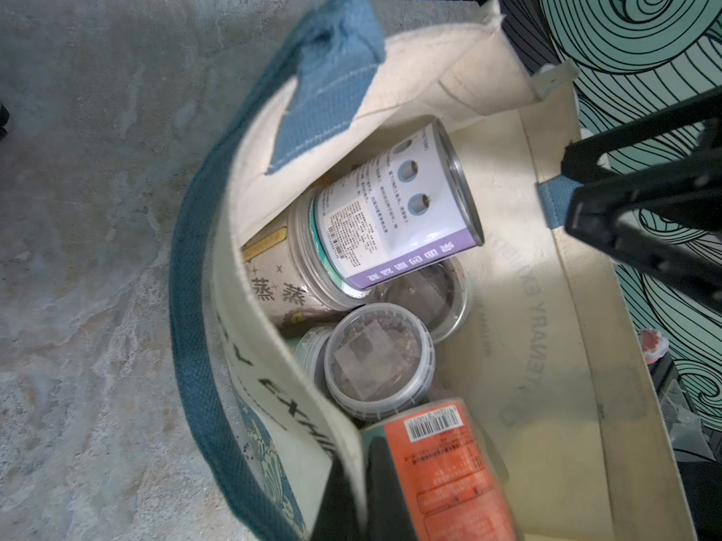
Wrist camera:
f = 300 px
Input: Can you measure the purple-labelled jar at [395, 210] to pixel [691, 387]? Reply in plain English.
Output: Somewhere around 80 cm.
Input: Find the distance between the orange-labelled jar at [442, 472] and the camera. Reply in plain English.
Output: It's roughly 15 cm from the lens.
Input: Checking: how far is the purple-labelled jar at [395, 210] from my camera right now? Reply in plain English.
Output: Maybe 17 cm.
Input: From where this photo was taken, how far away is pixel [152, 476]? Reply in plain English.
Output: Looks like 22 cm.
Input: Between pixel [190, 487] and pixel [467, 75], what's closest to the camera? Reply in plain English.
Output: Pixel [467, 75] is nearer.
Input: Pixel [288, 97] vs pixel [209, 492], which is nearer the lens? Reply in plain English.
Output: Pixel [288, 97].
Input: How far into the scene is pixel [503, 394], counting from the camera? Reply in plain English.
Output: I'd estimate 25 cm.
